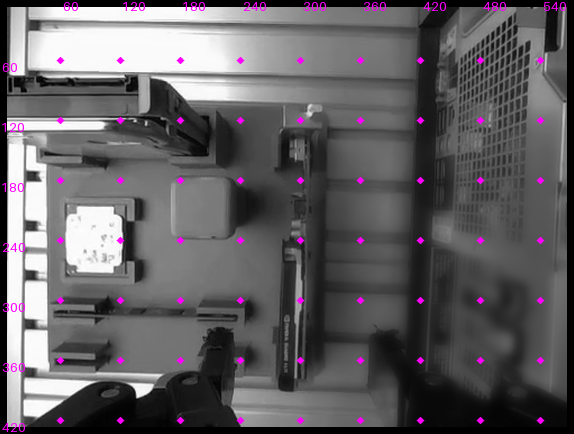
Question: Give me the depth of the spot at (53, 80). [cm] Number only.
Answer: 19

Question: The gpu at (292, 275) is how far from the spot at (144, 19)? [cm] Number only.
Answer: 23

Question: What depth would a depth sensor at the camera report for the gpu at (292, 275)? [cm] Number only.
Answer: 26

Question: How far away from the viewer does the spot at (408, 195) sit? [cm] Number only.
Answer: 34

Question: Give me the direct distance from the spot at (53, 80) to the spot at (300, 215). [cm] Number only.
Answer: 15

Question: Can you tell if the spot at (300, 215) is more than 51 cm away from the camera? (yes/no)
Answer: no

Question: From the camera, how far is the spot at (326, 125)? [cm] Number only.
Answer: 34

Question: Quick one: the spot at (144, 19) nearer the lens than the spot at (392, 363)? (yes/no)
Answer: no

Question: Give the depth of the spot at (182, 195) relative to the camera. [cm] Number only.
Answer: 20

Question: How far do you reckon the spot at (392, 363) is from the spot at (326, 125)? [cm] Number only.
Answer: 24

